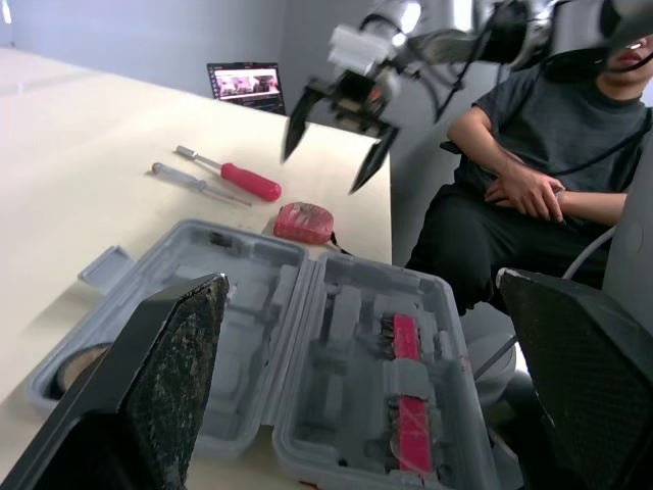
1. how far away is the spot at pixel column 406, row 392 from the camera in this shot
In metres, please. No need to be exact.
Roughly 0.24 m.
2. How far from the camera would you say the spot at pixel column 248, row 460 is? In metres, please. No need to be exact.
0.20 m or so.
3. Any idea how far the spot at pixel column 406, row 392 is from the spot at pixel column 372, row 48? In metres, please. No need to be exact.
Around 0.29 m.
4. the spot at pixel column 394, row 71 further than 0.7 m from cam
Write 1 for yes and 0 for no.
0
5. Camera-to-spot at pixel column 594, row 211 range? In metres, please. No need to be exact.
Looks like 0.91 m.
